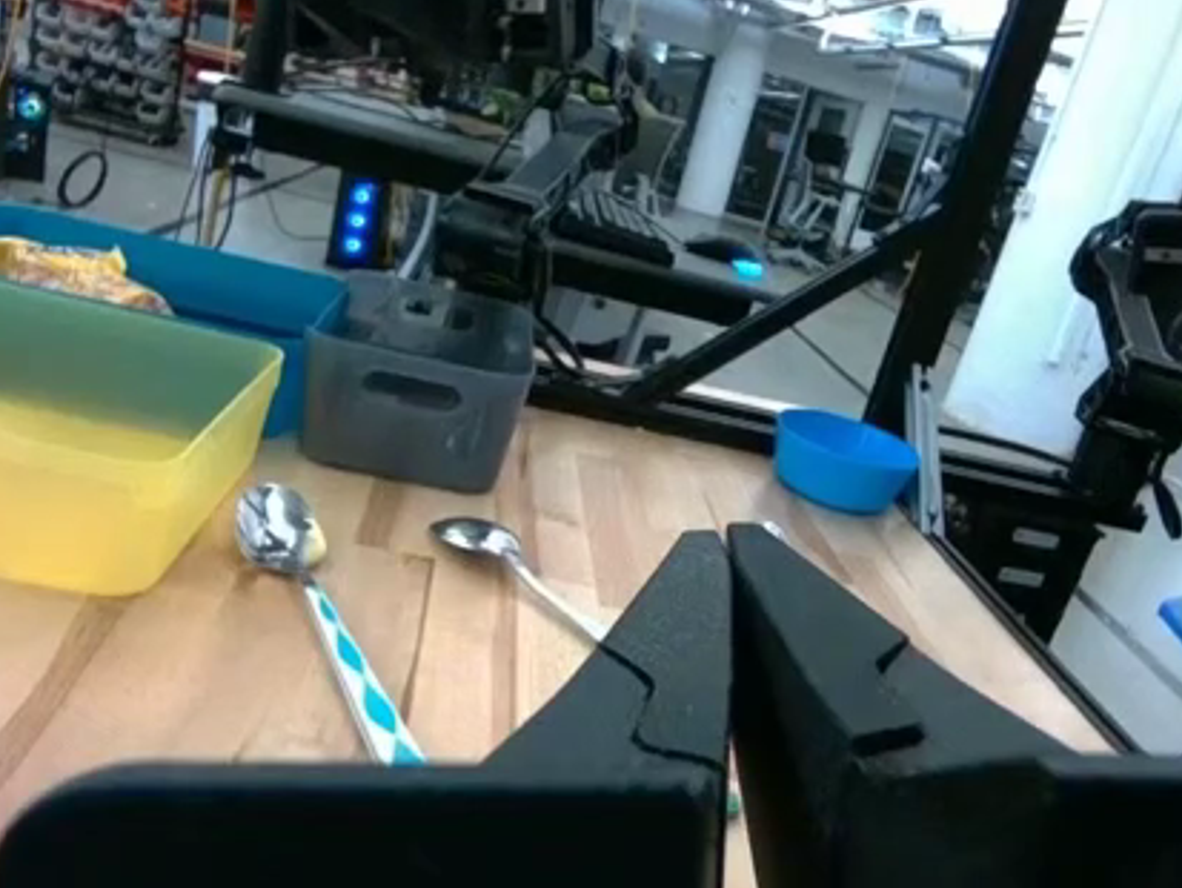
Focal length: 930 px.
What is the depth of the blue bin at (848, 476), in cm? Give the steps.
Real span ≈ 10.0 cm
Edges: (777, 442), (902, 484)
Span in pixels = √((902 - 777)² + (484 - 442)²) = 132 px
Distance = focal length × real span / span in pixels = 930 × 10.0 / 132 = 70.5 cm
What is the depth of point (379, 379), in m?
0.545
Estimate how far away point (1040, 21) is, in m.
0.710
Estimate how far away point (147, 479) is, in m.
0.368
